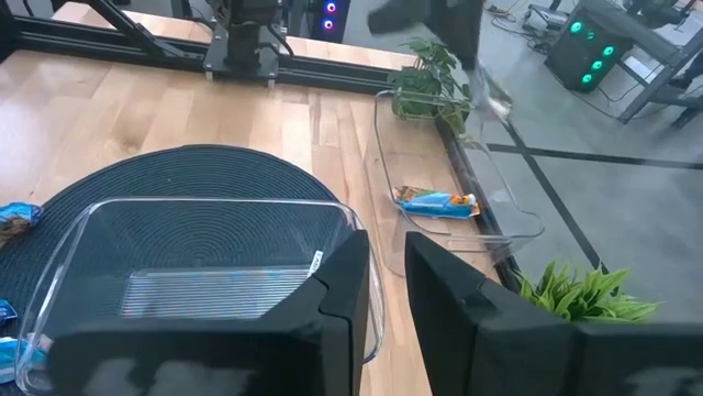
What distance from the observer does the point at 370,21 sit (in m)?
0.32

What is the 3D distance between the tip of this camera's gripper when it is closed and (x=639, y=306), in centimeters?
30.3

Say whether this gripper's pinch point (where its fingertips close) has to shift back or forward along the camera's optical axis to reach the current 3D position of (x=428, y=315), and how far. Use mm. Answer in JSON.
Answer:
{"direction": "back", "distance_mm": 27}

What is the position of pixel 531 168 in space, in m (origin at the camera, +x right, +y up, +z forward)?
(1.071, 0.167, 2.104)

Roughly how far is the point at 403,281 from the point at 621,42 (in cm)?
317.1

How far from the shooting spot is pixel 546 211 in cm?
187.4

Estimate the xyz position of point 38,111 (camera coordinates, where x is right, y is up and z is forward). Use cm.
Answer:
(-43.7, 11.9, 49.3)

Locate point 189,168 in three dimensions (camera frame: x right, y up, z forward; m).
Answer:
(-0.219, 0.038, 0.480)

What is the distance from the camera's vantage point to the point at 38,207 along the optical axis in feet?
1.23

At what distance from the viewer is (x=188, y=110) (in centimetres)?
55.9

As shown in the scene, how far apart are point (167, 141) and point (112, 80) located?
0.17 meters

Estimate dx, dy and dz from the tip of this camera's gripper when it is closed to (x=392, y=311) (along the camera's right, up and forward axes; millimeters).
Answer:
(37, -113, 297)

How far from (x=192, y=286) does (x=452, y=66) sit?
0.53 m

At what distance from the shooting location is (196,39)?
2.275ft

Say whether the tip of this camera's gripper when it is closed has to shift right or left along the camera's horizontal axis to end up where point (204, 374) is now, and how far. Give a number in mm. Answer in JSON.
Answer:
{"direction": "left", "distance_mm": 25}

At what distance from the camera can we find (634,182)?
2.24 m

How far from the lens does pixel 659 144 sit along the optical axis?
8.639 ft

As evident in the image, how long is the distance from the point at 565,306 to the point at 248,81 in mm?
588

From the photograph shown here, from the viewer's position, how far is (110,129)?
1.633 feet

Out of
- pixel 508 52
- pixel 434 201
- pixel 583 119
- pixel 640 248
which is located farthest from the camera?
pixel 508 52

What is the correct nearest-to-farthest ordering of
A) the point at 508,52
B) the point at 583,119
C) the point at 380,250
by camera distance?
the point at 380,250 → the point at 583,119 → the point at 508,52

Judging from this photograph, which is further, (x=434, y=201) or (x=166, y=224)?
(x=434, y=201)

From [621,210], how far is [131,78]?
2411mm

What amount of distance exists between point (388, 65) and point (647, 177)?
95.29 inches

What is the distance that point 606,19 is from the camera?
274.4 cm

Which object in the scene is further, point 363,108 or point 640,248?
point 640,248

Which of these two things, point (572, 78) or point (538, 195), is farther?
point (572, 78)
